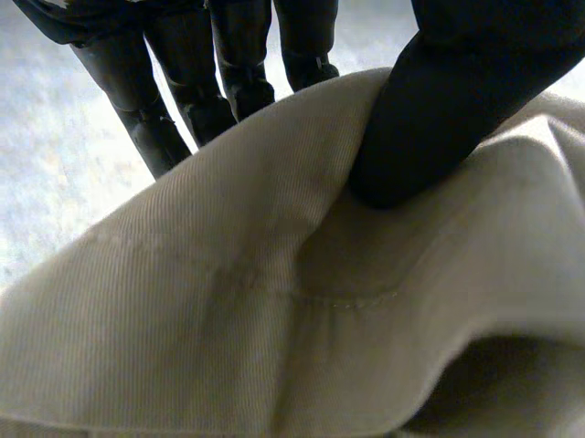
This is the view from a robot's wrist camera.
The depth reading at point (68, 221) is 76.1 centimetres.
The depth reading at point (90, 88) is 93.2 centimetres.
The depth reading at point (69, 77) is 93.1 centimetres.
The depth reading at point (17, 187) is 77.4 centimetres.
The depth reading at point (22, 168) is 79.5 centimetres.
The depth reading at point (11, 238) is 72.4 centimetres.
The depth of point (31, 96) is 88.4 centimetres.
